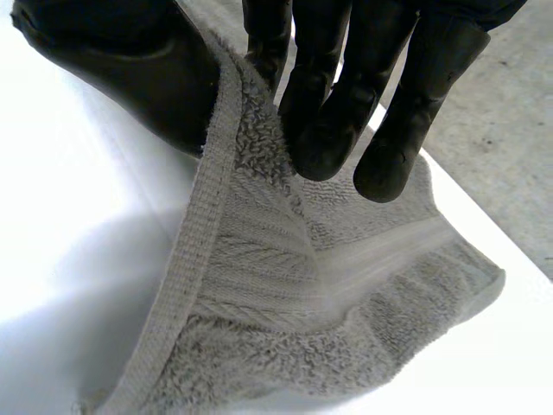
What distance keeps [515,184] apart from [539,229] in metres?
0.076

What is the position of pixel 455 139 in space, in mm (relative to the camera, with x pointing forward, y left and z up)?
(567, -305, 109)

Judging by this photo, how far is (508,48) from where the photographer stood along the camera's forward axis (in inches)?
19.82

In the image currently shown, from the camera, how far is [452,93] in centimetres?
56.0

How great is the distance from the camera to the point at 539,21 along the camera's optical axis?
1.564 feet

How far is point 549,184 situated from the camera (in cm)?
49.7

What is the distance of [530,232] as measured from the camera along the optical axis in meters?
0.520

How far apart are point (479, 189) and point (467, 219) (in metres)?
0.080

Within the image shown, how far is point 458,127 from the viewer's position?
0.562 meters

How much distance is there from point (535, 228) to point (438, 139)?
20.1cm

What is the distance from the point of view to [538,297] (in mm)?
459

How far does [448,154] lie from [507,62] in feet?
0.509

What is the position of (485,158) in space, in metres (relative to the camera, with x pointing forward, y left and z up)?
(0.544, -0.341, 0.074)

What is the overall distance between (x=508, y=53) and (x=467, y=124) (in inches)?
4.40

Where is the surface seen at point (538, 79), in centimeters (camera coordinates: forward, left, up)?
(48.7, -38.3, 18.1)

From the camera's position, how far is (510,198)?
53.0cm

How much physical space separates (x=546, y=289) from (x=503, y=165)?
0.627 ft

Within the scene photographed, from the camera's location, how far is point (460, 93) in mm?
552
